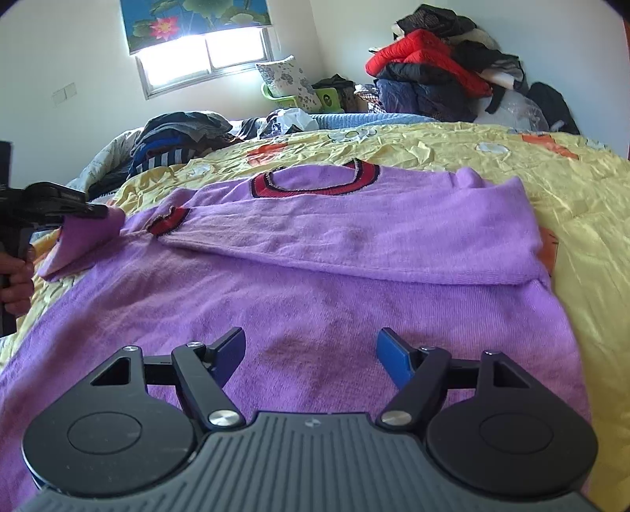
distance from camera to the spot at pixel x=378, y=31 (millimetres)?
The spot at pixel x=378, y=31 lies at roughly 1768 mm from the camera.
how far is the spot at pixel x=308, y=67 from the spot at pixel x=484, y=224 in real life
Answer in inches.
The spot at pixel x=308, y=67 lies at a distance from the spot at pixel x=484, y=224 of about 109.7 in.
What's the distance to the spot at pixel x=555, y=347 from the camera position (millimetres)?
The spot at pixel x=555, y=347 has a depth from the camera of 115 mm.
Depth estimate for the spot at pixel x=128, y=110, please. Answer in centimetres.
The camera is separated from the spot at pixel x=128, y=110 by 157.6 cm.
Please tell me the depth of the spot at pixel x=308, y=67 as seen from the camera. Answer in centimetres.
The spot at pixel x=308, y=67 is at a depth of 231.6 cm.
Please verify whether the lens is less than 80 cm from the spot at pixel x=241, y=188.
Yep.
